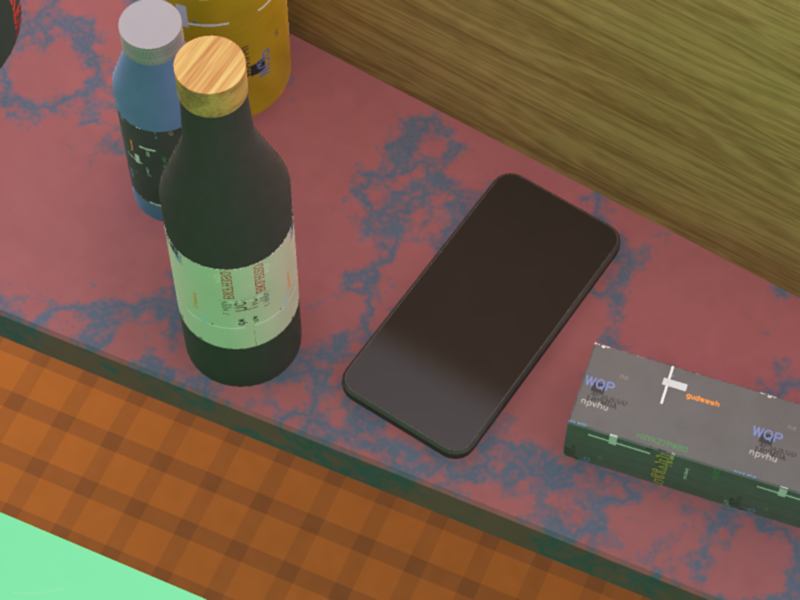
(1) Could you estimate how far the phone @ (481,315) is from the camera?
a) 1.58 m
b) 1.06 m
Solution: b
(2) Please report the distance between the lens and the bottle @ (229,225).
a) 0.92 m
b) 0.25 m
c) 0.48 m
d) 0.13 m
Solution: a
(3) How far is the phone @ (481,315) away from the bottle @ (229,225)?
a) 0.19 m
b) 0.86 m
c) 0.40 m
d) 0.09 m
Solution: a
